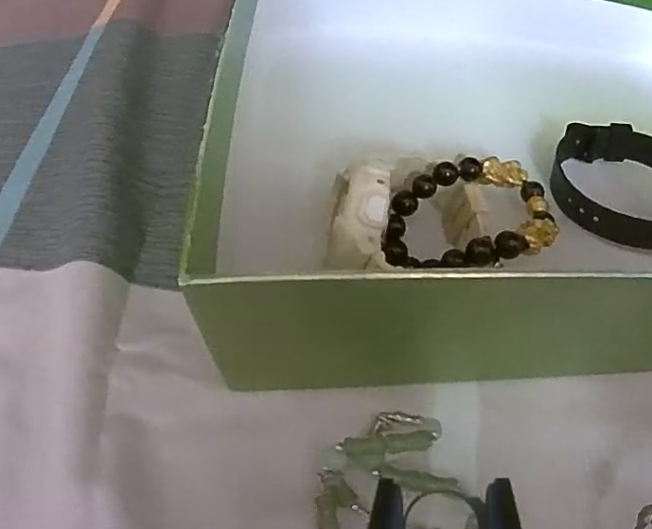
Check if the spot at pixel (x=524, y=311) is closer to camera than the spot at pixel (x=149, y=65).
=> Yes
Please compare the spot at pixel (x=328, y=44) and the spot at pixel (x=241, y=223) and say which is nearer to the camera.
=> The spot at pixel (x=241, y=223)
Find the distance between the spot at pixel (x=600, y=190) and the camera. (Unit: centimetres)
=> About 24.2cm
